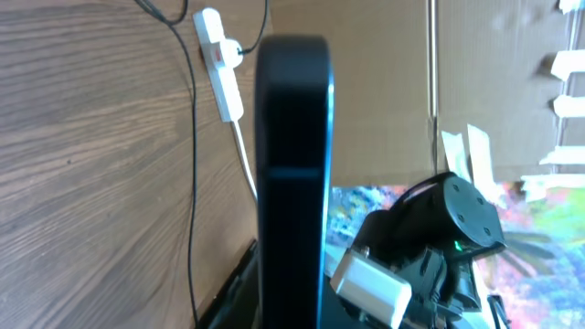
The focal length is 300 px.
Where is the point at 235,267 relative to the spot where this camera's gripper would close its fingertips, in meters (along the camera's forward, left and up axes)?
(0.521, 0.120, -0.179)

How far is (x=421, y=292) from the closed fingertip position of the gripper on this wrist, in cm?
11.6

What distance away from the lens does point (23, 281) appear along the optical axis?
271mm

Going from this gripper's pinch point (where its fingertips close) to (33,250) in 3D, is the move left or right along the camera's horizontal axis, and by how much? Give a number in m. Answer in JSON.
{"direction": "left", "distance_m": 0.247}

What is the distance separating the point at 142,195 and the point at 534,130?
97.2 cm

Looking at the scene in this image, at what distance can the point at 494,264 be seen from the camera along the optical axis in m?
1.011

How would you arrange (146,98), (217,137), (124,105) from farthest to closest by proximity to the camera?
(217,137)
(146,98)
(124,105)

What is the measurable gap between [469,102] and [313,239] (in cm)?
93.4

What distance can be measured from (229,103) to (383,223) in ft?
1.368

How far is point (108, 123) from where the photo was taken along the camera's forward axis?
14.27 inches

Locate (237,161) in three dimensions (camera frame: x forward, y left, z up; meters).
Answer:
(0.650, 0.123, 0.009)

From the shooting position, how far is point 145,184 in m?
0.411

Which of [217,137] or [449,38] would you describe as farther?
[449,38]

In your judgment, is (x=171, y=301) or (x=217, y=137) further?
(x=217, y=137)

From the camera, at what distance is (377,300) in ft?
0.529

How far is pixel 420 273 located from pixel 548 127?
893 mm

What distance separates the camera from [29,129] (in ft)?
0.929

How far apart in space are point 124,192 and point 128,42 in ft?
0.659

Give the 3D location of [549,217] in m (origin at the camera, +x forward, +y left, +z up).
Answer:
(0.896, -0.782, -0.161)

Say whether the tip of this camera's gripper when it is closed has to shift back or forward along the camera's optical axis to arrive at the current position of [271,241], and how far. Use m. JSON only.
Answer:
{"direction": "back", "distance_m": 0.039}

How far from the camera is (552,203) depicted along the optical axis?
0.875 metres

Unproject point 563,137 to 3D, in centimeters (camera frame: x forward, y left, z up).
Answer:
(79.9, -73.5, 7.5)

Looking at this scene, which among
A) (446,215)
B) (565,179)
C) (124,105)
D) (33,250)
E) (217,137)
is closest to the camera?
(446,215)

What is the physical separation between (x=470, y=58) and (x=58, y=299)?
3.149 feet

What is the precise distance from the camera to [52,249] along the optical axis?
0.296 metres

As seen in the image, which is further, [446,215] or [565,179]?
[565,179]

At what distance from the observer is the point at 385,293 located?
0.531ft
